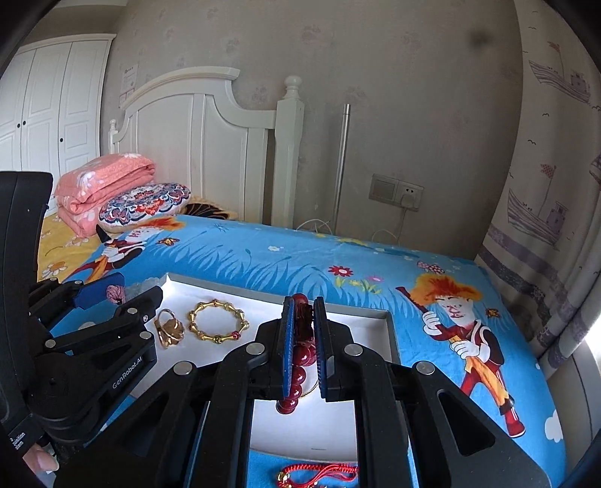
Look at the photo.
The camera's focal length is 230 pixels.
Is the distance from the camera to the spot at pixel (283, 393) smaller than the distance from the camera to the spot at pixel (309, 246)?
Answer: Yes.
Compute the depth of the spot at pixel (151, 358) in camera coordinates. (in centimetres) Number only.
Answer: 9.4
Which is closer to where the photo was taken from, the spot at pixel (432, 87) or the spot at pixel (234, 412)?
Answer: spot at pixel (234, 412)
Tell me how far into the scene the spot at pixel (426, 313) sits, measured from the camera. (in centimetres) Number only.
Answer: 29.2
Find the depth of the spot at pixel (346, 66). (in centimetres) Number only.
Answer: 58.3
In three-dimensional space, how far apart are the spot at pixel (151, 358) and the spot at pixel (309, 246), in centimetres? Number only.
Answer: 36.3
